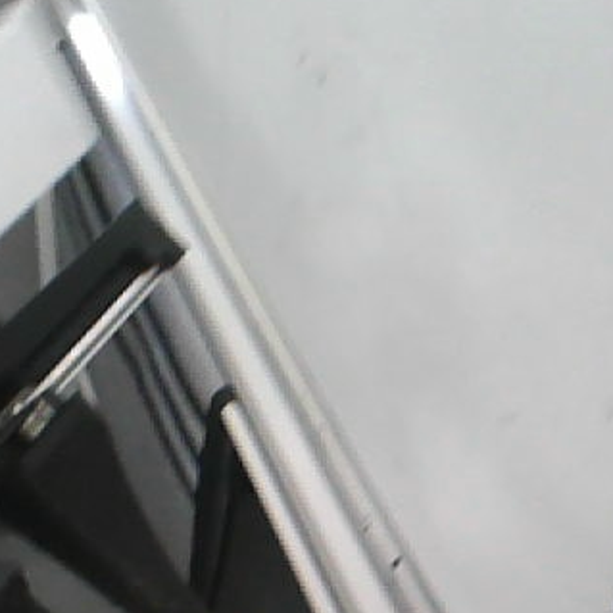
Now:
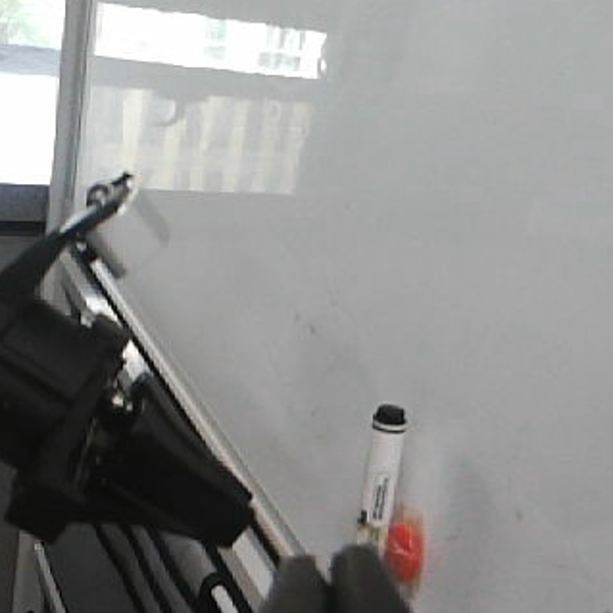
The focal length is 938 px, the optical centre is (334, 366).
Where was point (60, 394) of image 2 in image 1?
moved
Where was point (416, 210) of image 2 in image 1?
out of view
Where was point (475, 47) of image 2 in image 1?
out of view
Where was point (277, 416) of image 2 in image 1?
[279, 209]
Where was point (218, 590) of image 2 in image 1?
[228, 407]
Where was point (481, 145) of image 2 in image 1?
out of view
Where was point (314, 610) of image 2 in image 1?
on the gripper
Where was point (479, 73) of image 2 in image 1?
out of view
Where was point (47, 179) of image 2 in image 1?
out of view
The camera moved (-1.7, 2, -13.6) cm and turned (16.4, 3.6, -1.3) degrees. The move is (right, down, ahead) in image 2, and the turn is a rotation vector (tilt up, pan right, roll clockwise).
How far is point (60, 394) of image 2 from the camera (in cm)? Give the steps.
Match in image 1: it moved, so can't triangulate
Depth by eye ≈ 34.6 cm
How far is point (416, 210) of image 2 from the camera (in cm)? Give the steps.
Match in image 1: out of view, so can't triangulate
Depth by eye ≈ 41.6 cm
